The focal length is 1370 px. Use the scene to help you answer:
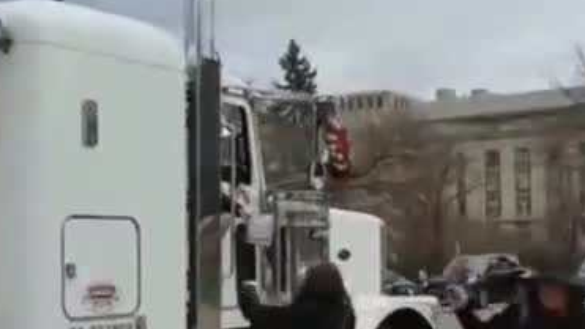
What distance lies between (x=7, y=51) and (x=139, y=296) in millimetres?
1543

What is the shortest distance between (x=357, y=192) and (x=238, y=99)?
188 feet

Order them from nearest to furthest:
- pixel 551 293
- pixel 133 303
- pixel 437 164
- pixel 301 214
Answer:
pixel 551 293
pixel 133 303
pixel 301 214
pixel 437 164

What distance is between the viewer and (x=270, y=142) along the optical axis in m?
9.28

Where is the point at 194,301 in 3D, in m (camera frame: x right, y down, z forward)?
(-0.58, 0.81, 8.07)

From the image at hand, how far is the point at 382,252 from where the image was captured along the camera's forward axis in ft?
34.2

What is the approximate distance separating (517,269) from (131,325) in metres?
2.28

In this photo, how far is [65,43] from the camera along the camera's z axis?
286 inches

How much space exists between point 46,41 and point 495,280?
8.61 ft

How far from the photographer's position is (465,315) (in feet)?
21.0

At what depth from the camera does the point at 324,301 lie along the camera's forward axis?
23.1 ft

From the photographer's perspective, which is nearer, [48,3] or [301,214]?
[48,3]

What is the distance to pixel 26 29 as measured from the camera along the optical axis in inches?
283

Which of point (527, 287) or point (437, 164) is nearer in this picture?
point (527, 287)

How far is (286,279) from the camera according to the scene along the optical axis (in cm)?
915

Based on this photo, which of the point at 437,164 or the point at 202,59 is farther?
the point at 437,164

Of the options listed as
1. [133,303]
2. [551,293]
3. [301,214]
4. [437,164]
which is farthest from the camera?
[437,164]

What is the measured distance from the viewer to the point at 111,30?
758 cm

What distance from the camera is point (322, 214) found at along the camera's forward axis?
9.45m

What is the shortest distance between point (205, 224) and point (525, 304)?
2.42 metres

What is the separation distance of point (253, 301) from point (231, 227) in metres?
1.41

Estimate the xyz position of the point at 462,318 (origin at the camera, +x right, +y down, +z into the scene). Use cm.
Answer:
(80, 73, 641)

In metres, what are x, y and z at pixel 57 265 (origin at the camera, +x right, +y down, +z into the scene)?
(-1.23, 0.53, 7.17)
